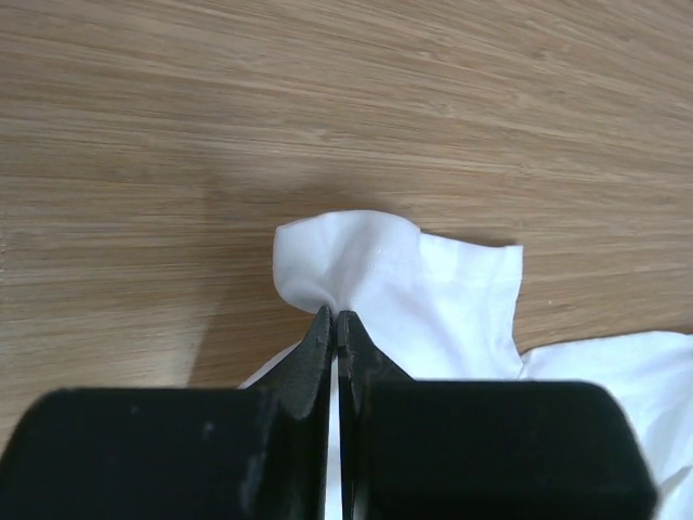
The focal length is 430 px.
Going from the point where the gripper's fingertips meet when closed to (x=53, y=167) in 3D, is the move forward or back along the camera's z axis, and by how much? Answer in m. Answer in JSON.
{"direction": "back", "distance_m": 0.020}

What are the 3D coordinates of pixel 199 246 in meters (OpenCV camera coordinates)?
(-0.054, -0.006, 0.156)

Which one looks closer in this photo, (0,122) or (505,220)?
(0,122)

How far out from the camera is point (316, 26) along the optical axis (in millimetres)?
155

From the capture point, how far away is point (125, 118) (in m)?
0.135

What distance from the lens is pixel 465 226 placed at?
0.216 metres

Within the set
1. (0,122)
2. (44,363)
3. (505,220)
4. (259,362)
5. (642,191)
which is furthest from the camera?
(642,191)

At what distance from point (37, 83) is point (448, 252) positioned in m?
0.172

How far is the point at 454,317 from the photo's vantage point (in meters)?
0.216

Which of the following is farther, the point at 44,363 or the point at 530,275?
the point at 530,275

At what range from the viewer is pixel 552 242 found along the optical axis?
253 mm

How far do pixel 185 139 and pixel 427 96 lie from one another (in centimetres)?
10.3

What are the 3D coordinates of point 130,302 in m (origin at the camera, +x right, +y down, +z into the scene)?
(-0.077, 0.014, 0.150)

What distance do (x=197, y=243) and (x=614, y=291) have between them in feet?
0.940

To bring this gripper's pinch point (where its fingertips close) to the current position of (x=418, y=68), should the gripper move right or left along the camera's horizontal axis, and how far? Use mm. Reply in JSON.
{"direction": "right", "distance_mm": 33}

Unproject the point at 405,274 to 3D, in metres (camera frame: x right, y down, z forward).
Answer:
(0.025, 0.005, 0.181)

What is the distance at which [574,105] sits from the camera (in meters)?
0.231

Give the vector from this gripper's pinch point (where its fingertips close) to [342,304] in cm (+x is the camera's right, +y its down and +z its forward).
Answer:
(0.2, -0.2, 0.9)

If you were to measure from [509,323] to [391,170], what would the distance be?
0.123m

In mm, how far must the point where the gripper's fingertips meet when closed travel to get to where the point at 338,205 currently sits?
51

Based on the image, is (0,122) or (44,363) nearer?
(0,122)

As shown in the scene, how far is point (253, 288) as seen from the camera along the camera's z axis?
0.171 metres

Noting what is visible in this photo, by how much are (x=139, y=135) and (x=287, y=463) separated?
12.9 centimetres

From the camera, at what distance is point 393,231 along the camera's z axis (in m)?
0.172

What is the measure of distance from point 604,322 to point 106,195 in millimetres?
320

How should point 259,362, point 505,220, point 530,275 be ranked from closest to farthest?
1. point 259,362
2. point 505,220
3. point 530,275

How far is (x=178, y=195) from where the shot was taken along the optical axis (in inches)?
5.83
